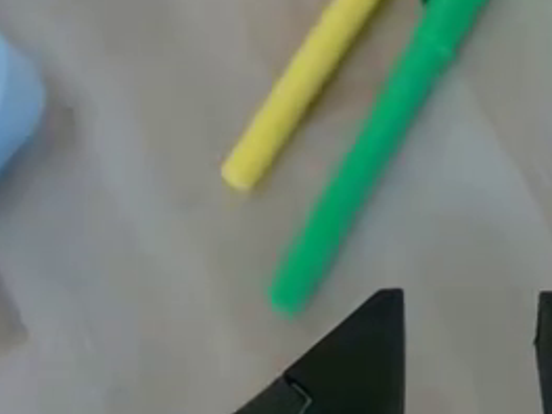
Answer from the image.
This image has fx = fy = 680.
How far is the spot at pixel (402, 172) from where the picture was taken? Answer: About 7.3 inches
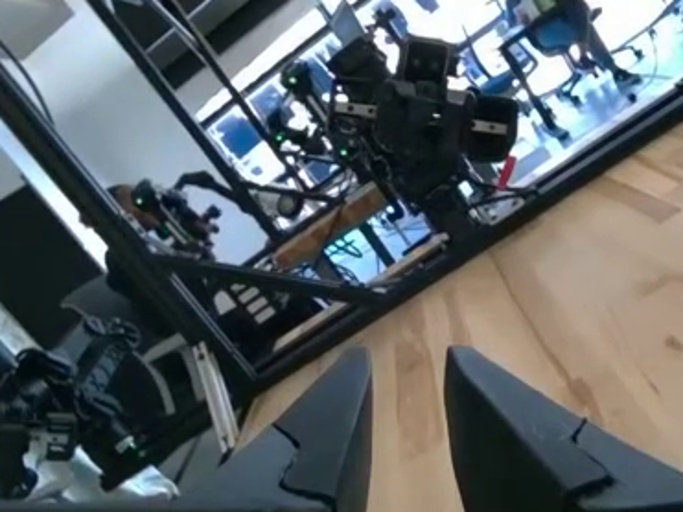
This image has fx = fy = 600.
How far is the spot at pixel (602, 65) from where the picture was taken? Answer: About 138.9 inches
